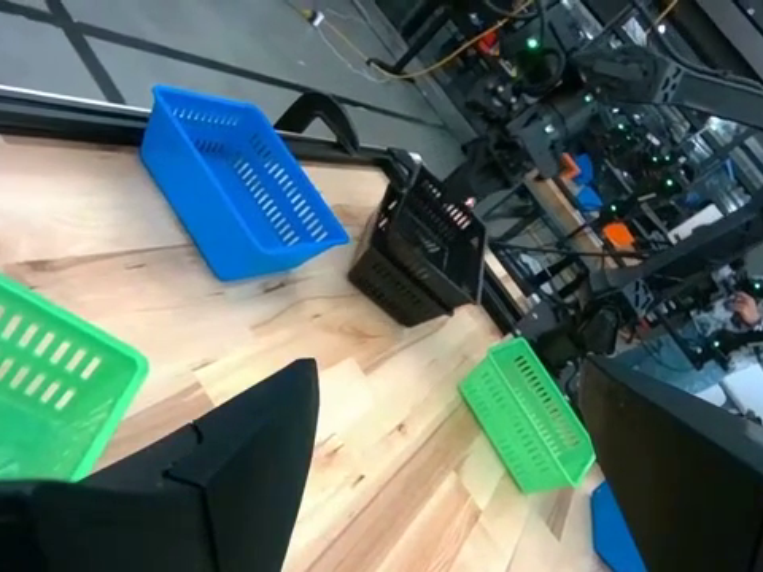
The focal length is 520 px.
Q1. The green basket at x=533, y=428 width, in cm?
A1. 14.3 cm

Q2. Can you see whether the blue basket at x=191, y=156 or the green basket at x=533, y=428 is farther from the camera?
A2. the green basket

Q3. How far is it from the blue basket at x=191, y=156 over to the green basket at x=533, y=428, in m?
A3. 0.385 m

